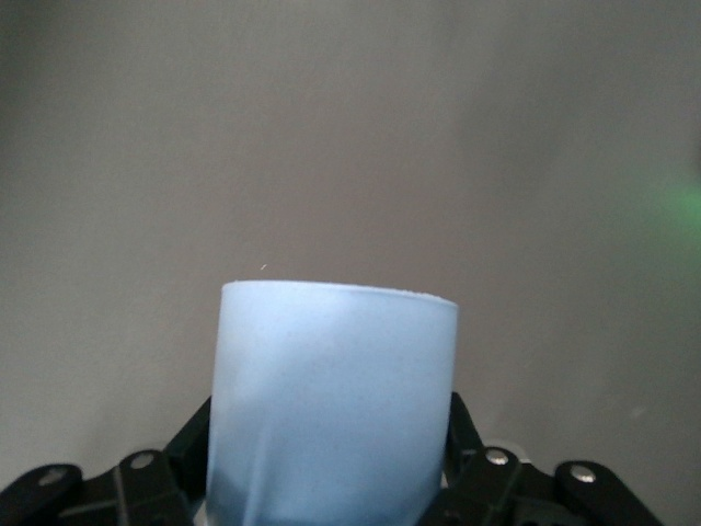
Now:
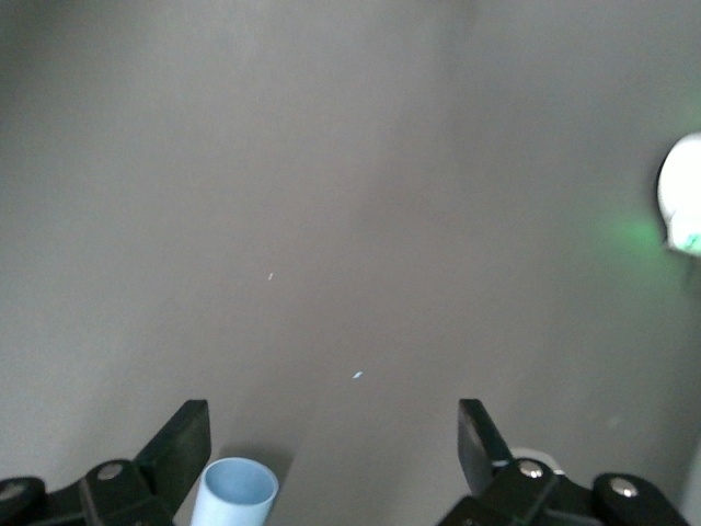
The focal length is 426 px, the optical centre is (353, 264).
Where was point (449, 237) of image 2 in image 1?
[445, 222]
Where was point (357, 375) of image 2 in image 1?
hidden
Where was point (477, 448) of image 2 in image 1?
on the gripper
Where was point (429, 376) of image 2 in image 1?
hidden
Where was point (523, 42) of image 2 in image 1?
out of view
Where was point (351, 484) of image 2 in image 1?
hidden
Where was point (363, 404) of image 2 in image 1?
hidden
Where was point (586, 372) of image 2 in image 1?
[605, 361]
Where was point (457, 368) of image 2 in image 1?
[454, 357]
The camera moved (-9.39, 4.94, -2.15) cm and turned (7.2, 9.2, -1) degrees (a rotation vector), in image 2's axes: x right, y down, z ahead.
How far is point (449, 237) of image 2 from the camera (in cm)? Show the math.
Same point in image 1: (445, 222)
Lens distortion: small
Corrected for the turn = (445, 222) rotated by (-7.2, -9.2, 1) degrees = (375, 277)
Shift in x = 375 - 449 = -74 px
Pixels from centre = 375 - 353 = 22 px
Depth = (focal length * move right - pixels from centre * move ahead) / shift = (426 * (-9.39) - 22 * (-2.15)) / (-74) = (-4000.14 - (-47.3)) / (-74) = -3952.84 / (-74) = 53.4 cm
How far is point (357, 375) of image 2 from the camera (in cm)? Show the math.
Same point in image 1: hidden, so can't triangulate
Depth by eye ~ 50.8 cm
